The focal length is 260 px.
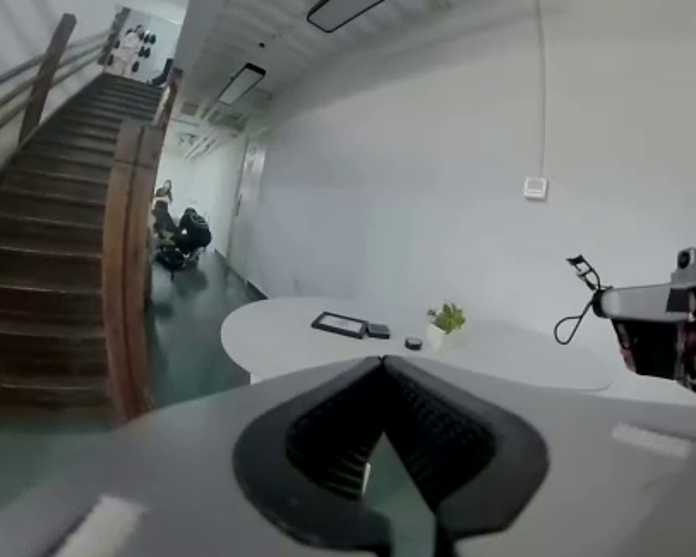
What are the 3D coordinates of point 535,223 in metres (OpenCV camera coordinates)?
(0.785, -0.210, 0.896)

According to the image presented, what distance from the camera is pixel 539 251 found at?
89.7 centimetres

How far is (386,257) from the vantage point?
1.542m

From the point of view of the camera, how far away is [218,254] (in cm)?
447.7

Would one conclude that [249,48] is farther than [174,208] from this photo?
No

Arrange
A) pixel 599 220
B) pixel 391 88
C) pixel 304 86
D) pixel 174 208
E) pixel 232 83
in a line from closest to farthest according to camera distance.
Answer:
pixel 599 220, pixel 391 88, pixel 232 83, pixel 304 86, pixel 174 208

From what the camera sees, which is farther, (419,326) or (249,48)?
(249,48)

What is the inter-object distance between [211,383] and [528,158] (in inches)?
82.73

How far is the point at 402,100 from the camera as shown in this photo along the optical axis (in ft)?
4.555

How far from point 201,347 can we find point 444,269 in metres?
1.779

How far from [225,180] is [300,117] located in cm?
266.9

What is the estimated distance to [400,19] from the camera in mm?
1279

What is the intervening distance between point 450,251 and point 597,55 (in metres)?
1.187

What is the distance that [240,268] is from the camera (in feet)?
11.656

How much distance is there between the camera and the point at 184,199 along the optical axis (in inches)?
183.49

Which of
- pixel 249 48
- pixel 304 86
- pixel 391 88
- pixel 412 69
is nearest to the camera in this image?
pixel 412 69

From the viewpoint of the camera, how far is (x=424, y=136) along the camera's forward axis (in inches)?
50.76

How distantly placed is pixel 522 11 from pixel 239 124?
14.321 ft

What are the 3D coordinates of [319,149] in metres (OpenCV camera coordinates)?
(-0.271, -1.112, 2.086)

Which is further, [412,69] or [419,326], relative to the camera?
[412,69]

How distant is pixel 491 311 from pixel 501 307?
53 millimetres

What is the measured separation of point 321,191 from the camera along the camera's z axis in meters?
2.054

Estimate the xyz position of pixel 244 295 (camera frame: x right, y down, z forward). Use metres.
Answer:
(-1.218, 0.219, 3.029)
